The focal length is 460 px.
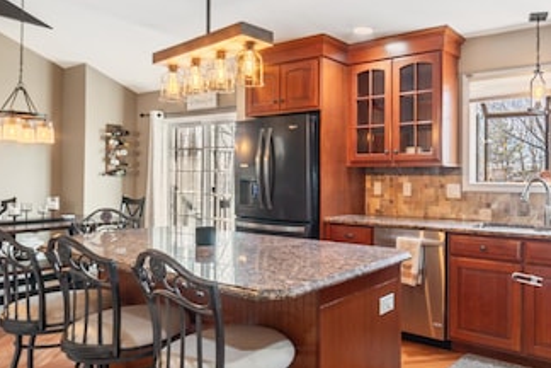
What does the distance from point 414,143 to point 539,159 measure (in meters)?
1.01

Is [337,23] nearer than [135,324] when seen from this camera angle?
No

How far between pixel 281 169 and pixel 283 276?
8.02 ft

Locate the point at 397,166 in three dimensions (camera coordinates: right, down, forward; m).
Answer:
(1.05, -0.15, 3.77)

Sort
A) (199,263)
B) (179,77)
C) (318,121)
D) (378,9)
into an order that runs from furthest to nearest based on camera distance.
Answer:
(318,121) > (378,9) > (179,77) > (199,263)

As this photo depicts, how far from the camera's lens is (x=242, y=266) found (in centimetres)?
185

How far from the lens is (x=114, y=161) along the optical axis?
702 centimetres

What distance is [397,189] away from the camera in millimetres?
4106

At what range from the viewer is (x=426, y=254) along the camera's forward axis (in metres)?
3.17

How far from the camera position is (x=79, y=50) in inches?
251

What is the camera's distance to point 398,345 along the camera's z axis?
2.07 metres

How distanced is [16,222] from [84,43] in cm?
236

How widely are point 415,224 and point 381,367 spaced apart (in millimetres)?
1570

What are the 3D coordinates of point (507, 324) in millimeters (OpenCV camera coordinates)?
(1526, 925, 2761)

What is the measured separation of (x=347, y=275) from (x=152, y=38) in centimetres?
455

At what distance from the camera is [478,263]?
291 centimetres

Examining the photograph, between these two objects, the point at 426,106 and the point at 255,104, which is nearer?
the point at 426,106

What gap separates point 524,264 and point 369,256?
1374 mm

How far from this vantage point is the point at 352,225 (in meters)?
3.66

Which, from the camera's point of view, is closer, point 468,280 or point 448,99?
point 468,280

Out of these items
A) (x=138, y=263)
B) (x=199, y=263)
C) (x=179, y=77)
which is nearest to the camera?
(x=138, y=263)

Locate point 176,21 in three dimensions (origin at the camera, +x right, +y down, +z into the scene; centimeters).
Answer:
(-73, -128, 395)

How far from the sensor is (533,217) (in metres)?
3.22
